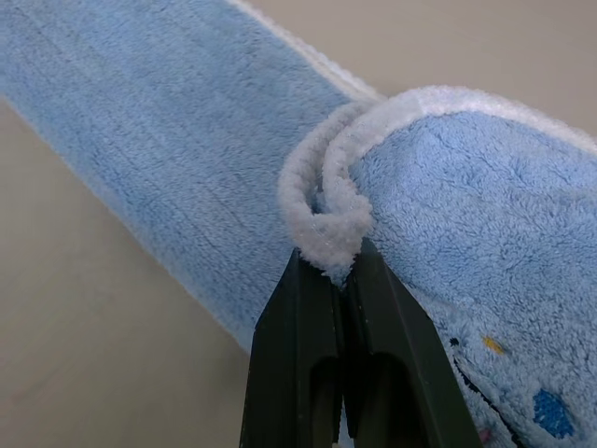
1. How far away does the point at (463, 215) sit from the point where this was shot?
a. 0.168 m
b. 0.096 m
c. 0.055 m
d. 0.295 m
b
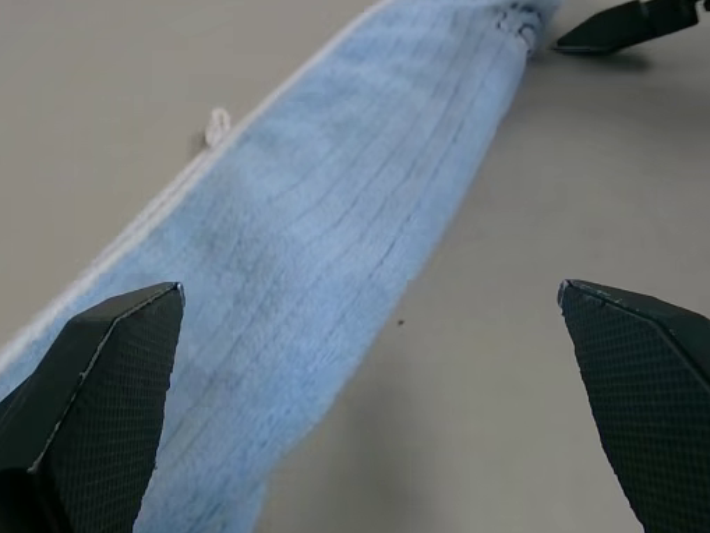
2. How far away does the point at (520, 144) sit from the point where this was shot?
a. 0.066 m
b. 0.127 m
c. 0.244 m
c
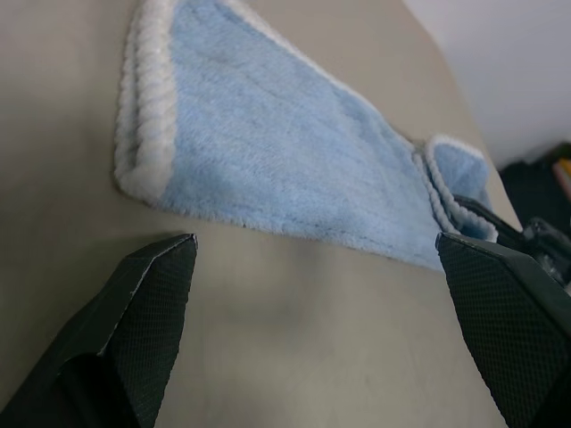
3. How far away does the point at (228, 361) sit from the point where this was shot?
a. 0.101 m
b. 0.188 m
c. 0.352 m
a
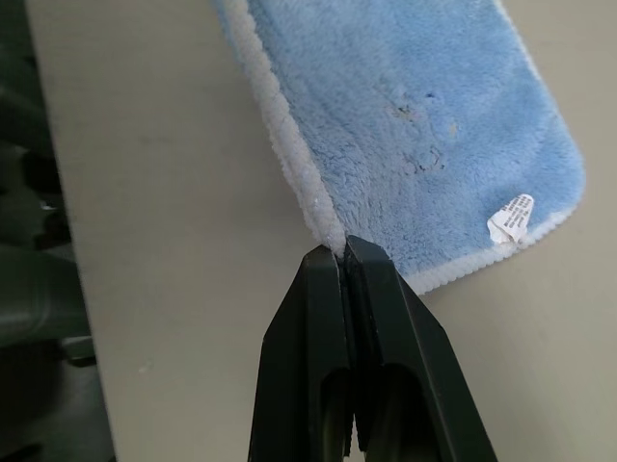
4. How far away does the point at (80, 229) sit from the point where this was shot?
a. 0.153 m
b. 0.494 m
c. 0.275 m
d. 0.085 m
a
